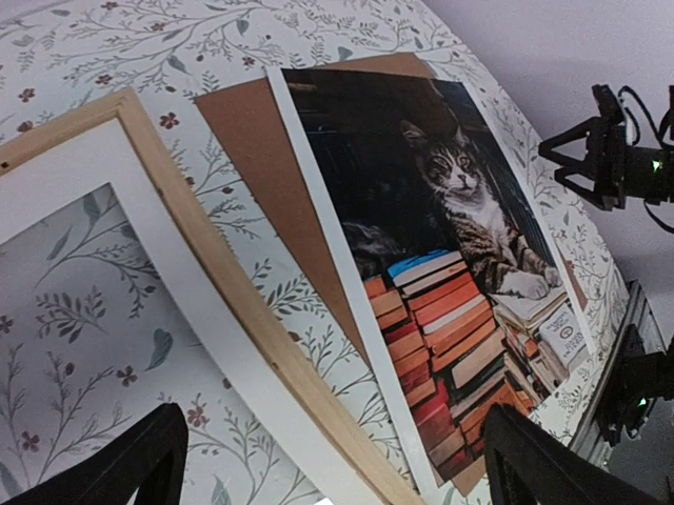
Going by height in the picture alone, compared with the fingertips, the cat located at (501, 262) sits higher.
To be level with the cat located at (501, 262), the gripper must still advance 23.6 cm.
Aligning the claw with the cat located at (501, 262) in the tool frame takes 16.9 cm to the right and 7.1 cm down.
